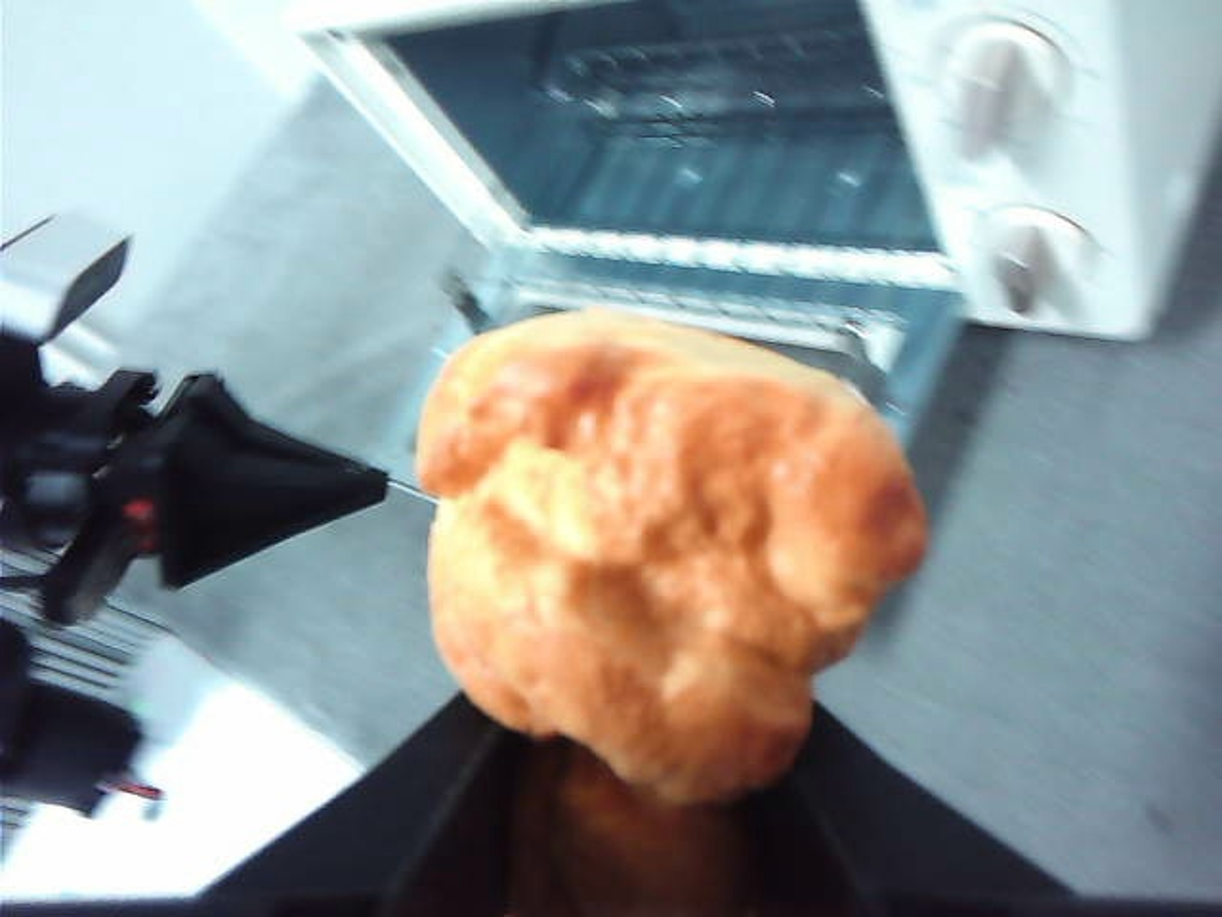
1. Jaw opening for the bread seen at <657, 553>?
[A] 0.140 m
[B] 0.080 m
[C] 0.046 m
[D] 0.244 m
C
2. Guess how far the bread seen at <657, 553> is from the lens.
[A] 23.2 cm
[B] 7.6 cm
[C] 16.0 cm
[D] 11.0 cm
B
